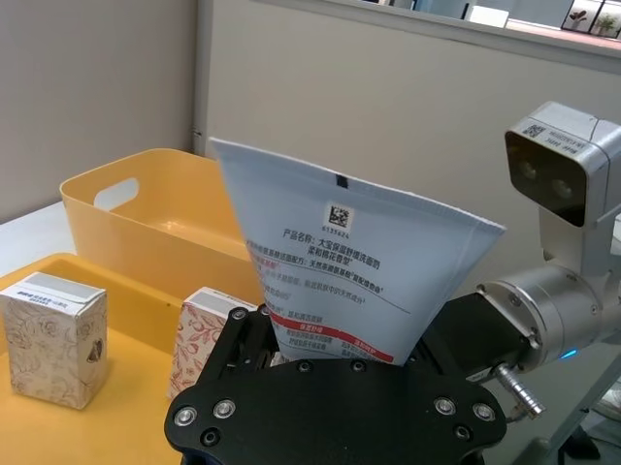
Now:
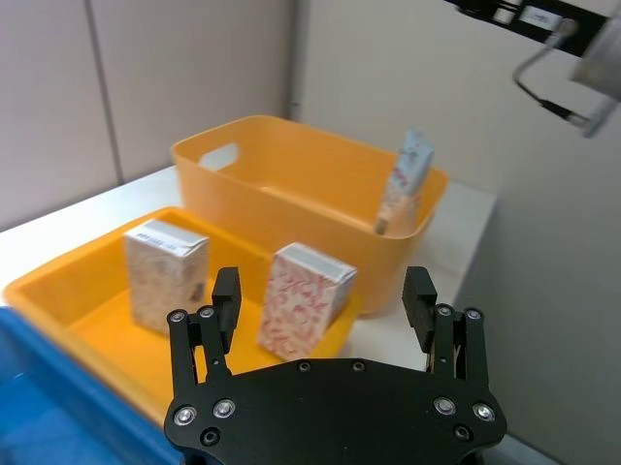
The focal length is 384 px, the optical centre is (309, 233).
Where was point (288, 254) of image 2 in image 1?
[198, 301]
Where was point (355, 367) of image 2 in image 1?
on the gripper
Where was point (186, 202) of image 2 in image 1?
[78, 247]
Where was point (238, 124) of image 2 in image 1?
[136, 158]
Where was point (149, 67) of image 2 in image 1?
[28, 94]
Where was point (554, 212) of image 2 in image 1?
hidden
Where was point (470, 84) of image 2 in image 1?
[364, 121]
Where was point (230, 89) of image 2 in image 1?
[126, 119]
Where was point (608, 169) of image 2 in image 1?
[481, 197]
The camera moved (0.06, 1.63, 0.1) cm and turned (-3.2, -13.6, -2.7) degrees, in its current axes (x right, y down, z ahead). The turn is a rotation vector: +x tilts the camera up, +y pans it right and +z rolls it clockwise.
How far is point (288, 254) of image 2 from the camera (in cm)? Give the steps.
In image 1: (198, 301)
Lens distortion: small
With the camera's turn undone = (198, 301) rotated by (3.2, 13.6, 2.7) degrees = (290, 274)
Shift in y = 274 - 254 = 20 px
Pixels from centre = 274 - 233 = 41 px
Depth = (focal length · move down - pixels from centre · move ahead) / shift = (384 · 1.63 - 41 · 0.1) / 20 = (625.92 - 4.1) / 20 = 621.82 / 20 = 31.1 cm
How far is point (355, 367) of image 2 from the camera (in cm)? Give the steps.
In image 1: it moves with the camera, so can't triangulate
Depth ≈ 12.9 cm
